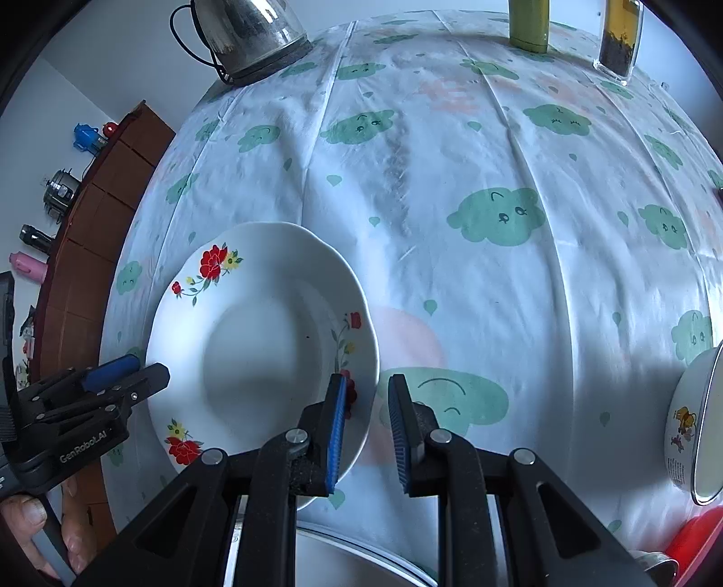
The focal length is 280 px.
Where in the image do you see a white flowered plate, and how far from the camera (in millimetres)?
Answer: <253, 342>, 174mm
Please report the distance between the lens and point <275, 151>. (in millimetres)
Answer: 228mm
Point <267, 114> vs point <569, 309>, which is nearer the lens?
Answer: Point <569, 309>
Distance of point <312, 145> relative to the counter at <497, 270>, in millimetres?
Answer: 187mm
